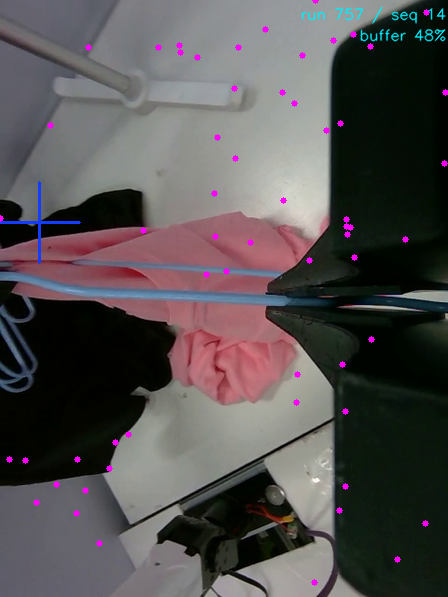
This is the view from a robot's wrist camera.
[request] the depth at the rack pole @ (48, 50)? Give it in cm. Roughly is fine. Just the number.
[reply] 42
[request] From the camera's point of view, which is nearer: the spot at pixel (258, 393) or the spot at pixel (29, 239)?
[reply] spot at pixel (258, 393)
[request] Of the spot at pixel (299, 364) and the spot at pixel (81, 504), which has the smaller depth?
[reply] spot at pixel (299, 364)
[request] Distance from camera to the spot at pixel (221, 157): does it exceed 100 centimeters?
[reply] No
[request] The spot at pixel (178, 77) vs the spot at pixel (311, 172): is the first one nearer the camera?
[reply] No
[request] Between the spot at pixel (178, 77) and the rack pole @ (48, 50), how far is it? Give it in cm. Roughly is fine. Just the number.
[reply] 19
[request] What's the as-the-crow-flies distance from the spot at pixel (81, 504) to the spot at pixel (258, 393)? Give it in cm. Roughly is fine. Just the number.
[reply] 45
